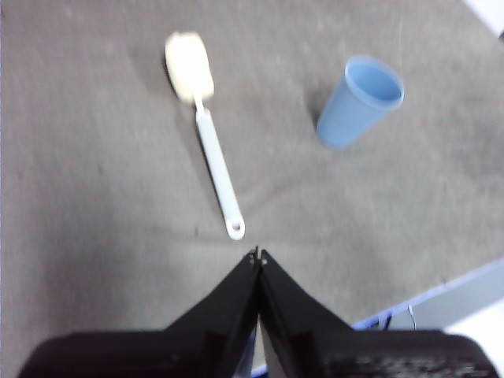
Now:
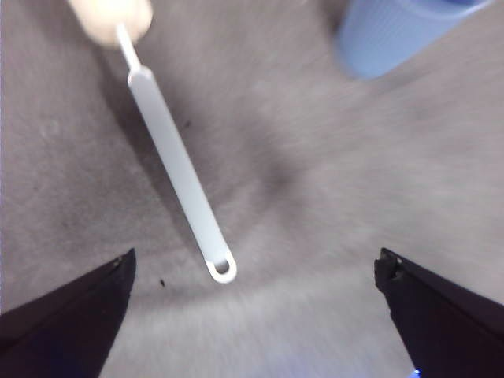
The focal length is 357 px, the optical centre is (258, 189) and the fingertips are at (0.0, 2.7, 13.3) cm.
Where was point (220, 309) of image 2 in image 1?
[232, 251]
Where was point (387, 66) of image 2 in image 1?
[346, 139]
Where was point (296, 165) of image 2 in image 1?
[286, 183]
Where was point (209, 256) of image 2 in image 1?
[229, 217]
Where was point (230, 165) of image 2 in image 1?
[246, 175]
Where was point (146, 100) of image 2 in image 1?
[206, 129]
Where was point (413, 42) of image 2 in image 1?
[362, 122]
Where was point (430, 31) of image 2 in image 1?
[371, 116]
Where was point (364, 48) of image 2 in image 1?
[334, 126]
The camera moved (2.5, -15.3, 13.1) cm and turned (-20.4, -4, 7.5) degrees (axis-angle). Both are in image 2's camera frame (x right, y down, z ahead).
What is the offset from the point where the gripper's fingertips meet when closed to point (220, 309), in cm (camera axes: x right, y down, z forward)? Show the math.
Same point in image 1: (232, 251)
Lens distortion: small
Without the rotation = (232, 251) rotated by (20.4, 4, -7.5) degrees = (257, 124)
Parallax in y = 124 − 309 = -185 px
Pixels from centre = 124 − 189 = -65 px
Depth = (focal length × move down − pixels from centre × move ahead) / parallax = (357 × (-15.3) − (-65) × 13.1) / (-185) = (-5462.1 − (-851.5)) / (-185) = -4610.6 / (-185) = 24.9 cm
Right of the camera = (x − centre x) × depth / focal length = (220 − 258) × 24.9 / 357 = -2.7 cm
Down from the camera = (y − centre y) × depth / focal length = (309 − 189) × 24.9 / 357 = 8.4 cm
From the fingertips = (right, down, depth) − fingertips = (-2.7, 8.4, 24.9) − (0.0, 2.7, 13.3) = (-2.7, 5.7, 11.6) cm
Between the fingers? no
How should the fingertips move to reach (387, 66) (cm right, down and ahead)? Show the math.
Same point in image 1: (346, 139)
Lens distortion: small
Without the rotation = (346, 139) rotated by (20.4, 4, -7.5) degrees = (369, -22)
Parallax in y = -22 − 66 = -88 px
Pixels from centre = -22 − 189 = -211 px
Depth = (focal length × move down − pixels from centre × move ahead) / parallax = (357 × (-15.3) − (-211) × 13.1) / (-88) = (-5462.1 − (-2764.1)) / (-88) = -2698 / (-88) = 30.7 cm
Right of the camera = (x − centre x) × depth / focal length = (387 − 258) × 30.7 / 357 = 11.1 cm
Down from the camera = (y − centre y) × depth / focal length = (66 − 189) × 30.7 / 357 = -10.6 cm
From the fingertips = (right, down, depth) − fingertips = (11.1, -10.6, 30.7) − (0.0, 2.7, 13.3) = (11.1, -13.3, 17.4) cm
Between the fingers? no
